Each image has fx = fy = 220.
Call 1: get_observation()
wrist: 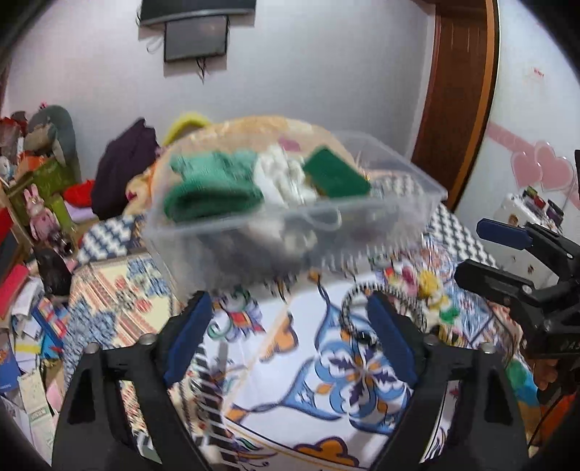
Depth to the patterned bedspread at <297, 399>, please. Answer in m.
0.115 metres
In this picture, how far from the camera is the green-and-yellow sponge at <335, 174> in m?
0.185 metres
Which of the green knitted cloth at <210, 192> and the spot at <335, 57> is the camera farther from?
The spot at <335, 57>
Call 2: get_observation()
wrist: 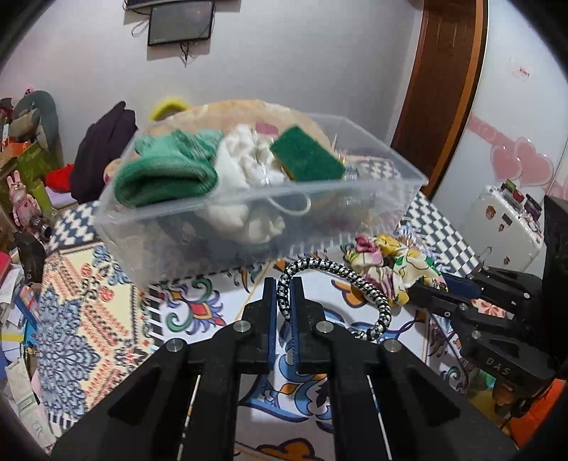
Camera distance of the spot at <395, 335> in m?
0.138 metres
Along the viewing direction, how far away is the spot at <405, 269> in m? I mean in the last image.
0.150 metres
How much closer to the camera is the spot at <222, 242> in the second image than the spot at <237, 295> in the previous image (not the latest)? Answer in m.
0.035 metres
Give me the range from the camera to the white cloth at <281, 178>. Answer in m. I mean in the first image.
0.176 metres
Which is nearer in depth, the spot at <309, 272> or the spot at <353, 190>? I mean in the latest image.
The spot at <353, 190>
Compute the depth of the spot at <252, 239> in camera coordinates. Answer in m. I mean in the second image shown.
0.147 metres
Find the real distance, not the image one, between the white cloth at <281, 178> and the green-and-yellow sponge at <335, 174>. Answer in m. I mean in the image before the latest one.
0.048 metres
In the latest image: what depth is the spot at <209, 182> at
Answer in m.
0.104 metres
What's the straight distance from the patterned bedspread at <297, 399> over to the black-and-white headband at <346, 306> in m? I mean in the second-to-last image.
0.084 metres
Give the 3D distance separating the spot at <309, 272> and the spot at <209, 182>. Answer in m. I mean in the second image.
0.108 metres
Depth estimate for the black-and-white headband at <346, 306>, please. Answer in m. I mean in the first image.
0.169 metres
